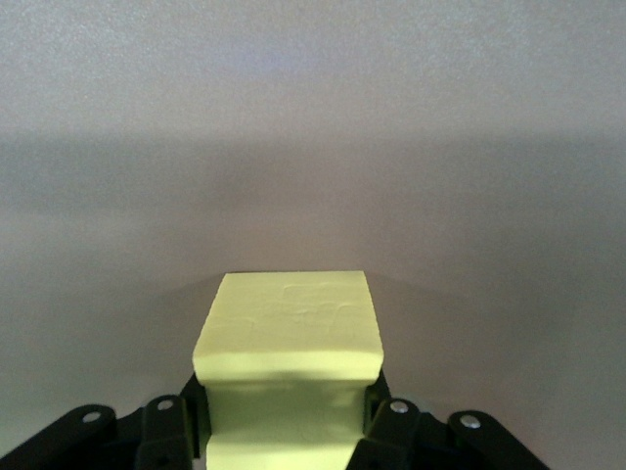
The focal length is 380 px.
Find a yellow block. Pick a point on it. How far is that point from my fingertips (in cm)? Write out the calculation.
Where the fingertips would meet: pixel (292, 382), depth ≈ 16.4 cm
Yellow block: pixel (288, 352), depth ≈ 12.1 cm
Forward = object depth - fingertip depth = 12.1 - 16.4 = -4.3 cm
Right of the fingertips ≈ 0.1 cm
Down from the fingertips ≈ -2.6 cm
Straight-line distance = √(forward² + right² + down²) = √((-4.3)² + 0.1² + (-2.6)²) = 5.0 cm
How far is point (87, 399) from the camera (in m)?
0.200
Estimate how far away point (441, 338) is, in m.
0.185
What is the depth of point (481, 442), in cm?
9.8
